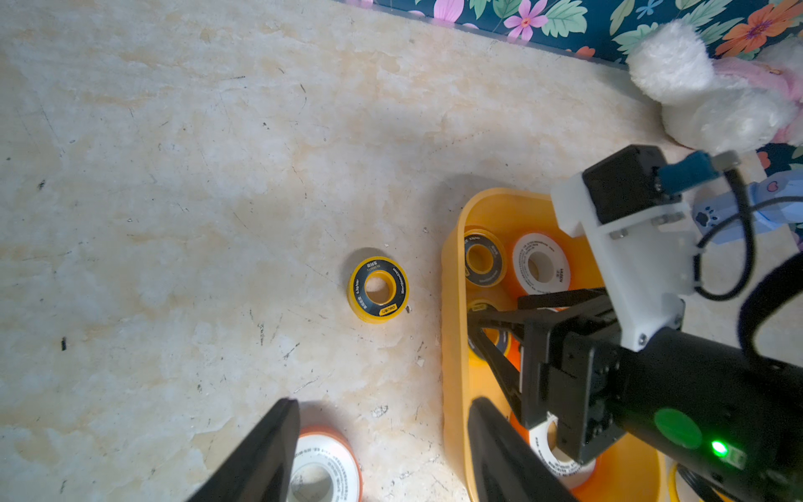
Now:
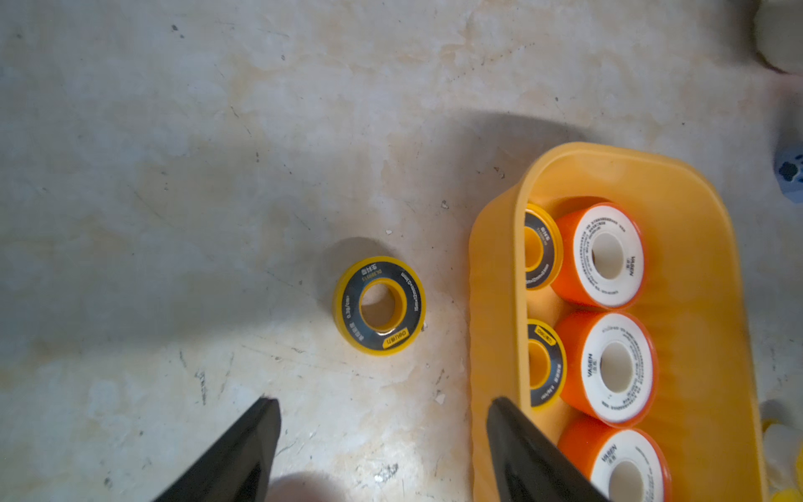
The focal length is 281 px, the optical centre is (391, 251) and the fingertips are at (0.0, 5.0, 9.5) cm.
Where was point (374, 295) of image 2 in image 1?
[375, 285]
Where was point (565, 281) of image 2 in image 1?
[509, 282]
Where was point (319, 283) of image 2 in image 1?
[339, 274]
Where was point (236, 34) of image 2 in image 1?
[298, 127]
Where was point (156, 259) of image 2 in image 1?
[241, 252]
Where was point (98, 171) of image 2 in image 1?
[215, 200]
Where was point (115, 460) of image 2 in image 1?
[205, 373]
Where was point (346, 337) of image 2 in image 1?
[355, 310]
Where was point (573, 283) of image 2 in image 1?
[514, 284]
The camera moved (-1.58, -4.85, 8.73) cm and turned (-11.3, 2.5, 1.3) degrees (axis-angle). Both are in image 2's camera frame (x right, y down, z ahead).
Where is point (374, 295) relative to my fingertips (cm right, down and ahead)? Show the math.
Match in image 1: (375, 285)
Lens distortion: small
Corrected for the turn = (375, 285) rotated by (11.3, -2.5, -1.3) degrees = (363, 230)
Shift in y = 230 - 295 = -65 px
Pixels from centre = 230 - 251 = -21 px
Depth = (focal length × move down - pixels from centre × move ahead) / shift = (281 × (-4.85) - (-21) × 8.73) / (-65) = (-1362.85 - (-183.33)) / (-65) = -1179.52 / (-65) = 18.1 cm
Right of the camera = (x - centre x) × depth / focal length = (374 - 391) × 18.1 / 281 = -1.1 cm
Down from the camera = (y - centre y) × depth / focal length = (295 - 251) × 18.1 / 281 = 2.8 cm
Offset = (right, down, depth) - fingertips = (-1.1, 2.8, 18.1) - (0.0, 5.0, 9.5) = (-1.1, -2.2, 8.6) cm
Between the fingers? no
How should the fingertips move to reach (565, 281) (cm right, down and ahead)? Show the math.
Match in image 1: (509, 282)
Lens distortion: small
Corrected for the turn = (509, 282) rotated by (11.3, -2.5, -1.3) degrees = (495, 224)
Shift in x = 495 - 565 = -70 px
Pixels from centre = 495 - 391 = 104 px
Depth = (focal length × move right - pixels from centre × move ahead) / shift = (281 × (-1.58) - 104 × 8.73) / (-70) = (-443.98 - 907.92) / (-70) = -1351.9 / (-70) = 19.3 cm
Right of the camera = (x - centre x) × depth / focal length = (565 - 391) × 19.3 / 281 = 12.0 cm
Down from the camera = (y - centre y) × depth / focal length = (281 - 251) × 19.3 / 281 = 2.1 cm
Offset = (right, down, depth) - fingertips = (12.0, 2.1, 19.3) - (0.0, 5.0, 9.5) = (12.0, -2.9, 9.8) cm
Between the fingers? no
